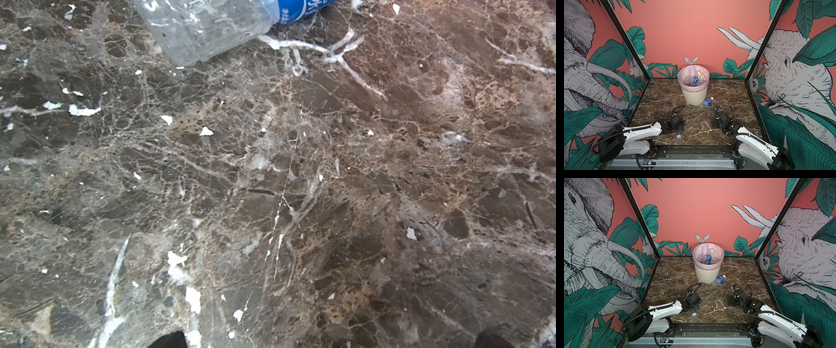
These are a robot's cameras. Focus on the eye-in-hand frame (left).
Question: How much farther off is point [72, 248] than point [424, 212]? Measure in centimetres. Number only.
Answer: 2.9

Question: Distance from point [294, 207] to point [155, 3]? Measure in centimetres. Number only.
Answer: 13.0

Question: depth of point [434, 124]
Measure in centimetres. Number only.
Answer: 19.0

